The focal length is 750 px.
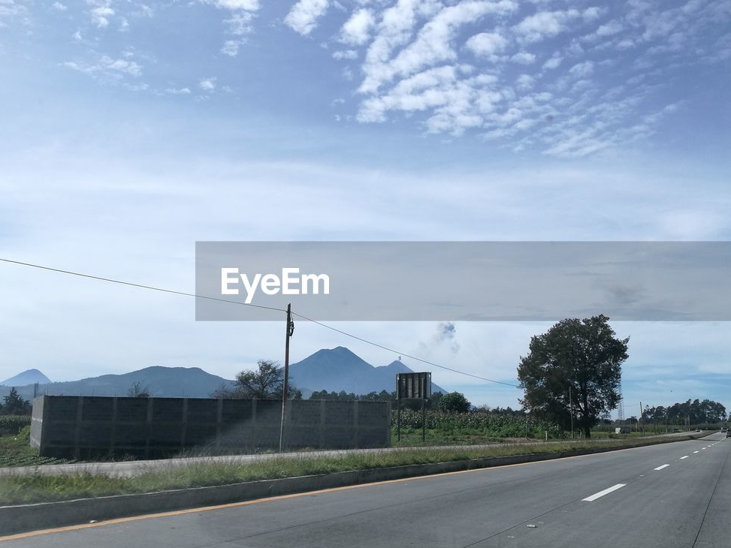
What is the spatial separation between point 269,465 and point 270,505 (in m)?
4.29

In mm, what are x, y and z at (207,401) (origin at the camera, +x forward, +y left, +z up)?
(45962, 9694, -7900)

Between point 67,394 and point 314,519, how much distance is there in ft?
131

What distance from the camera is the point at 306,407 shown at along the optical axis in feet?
161

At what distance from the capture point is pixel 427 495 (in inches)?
564

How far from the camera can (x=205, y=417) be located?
46.0 metres

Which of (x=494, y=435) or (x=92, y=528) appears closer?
(x=92, y=528)

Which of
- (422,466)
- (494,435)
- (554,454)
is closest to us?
(422,466)

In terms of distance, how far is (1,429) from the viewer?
197ft

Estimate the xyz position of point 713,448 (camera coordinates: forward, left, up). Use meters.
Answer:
(53.00, -24.06, -12.14)

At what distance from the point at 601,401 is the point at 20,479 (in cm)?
7582

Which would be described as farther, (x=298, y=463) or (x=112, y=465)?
(x=112, y=465)

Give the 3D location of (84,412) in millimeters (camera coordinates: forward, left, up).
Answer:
(43660, 16489, -8164)

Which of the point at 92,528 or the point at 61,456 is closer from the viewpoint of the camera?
the point at 92,528

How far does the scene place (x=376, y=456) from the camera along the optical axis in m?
21.2

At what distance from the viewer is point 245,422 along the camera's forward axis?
153ft

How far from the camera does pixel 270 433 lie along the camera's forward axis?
47.2 m

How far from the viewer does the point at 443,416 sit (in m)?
77.1

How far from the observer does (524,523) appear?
10.8 metres

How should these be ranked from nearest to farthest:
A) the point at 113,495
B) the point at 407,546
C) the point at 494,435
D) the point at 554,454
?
the point at 407,546, the point at 113,495, the point at 554,454, the point at 494,435

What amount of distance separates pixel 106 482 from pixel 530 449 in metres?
25.6

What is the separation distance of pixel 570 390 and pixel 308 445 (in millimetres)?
39892

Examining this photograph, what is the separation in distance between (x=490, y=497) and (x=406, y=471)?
523 cm
